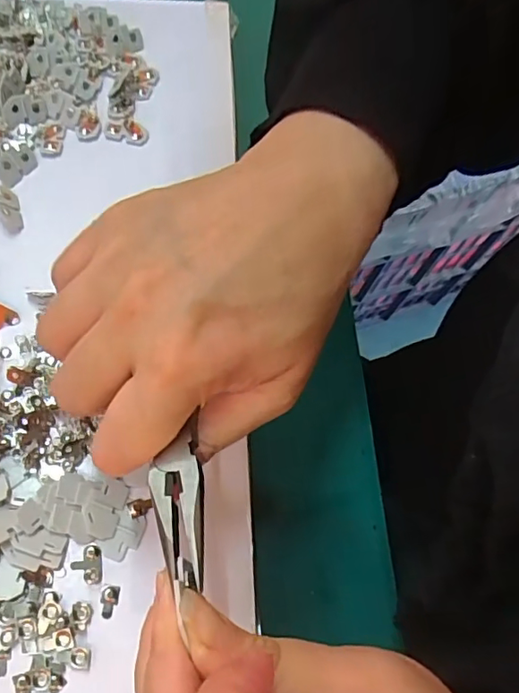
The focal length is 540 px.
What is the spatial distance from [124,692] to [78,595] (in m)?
0.042

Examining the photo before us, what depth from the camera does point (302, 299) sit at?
0.601 feet

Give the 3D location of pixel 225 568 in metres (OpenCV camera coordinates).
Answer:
(-0.015, 0.097, 0.228)

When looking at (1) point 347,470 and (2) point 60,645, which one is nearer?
(2) point 60,645

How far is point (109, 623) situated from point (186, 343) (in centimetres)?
13.1

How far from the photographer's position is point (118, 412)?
6.59 inches

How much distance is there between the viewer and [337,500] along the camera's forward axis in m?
0.275

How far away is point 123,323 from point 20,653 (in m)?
0.144

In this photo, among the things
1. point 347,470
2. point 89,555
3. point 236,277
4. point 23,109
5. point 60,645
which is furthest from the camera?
point 23,109

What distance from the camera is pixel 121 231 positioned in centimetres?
17.9

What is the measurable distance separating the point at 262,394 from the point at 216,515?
7.8 cm

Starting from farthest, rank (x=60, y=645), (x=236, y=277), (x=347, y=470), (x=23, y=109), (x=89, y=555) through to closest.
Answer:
(x=23, y=109) → (x=347, y=470) → (x=89, y=555) → (x=60, y=645) → (x=236, y=277)

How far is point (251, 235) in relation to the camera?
7.17 inches

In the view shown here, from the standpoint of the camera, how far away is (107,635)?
0.205m

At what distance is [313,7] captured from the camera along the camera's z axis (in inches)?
10.64

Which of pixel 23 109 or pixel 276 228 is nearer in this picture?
pixel 276 228

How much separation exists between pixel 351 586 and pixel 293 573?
28 mm

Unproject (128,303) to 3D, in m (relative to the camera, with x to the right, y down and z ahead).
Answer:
(-0.041, -0.012, 0.165)

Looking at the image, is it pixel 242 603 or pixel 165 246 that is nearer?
pixel 165 246

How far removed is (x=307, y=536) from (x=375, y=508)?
0.039 metres

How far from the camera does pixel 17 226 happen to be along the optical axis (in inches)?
11.55

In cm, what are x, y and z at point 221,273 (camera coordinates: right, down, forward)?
(-1.3, -2.1, 17.2)

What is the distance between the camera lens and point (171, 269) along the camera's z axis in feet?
0.558
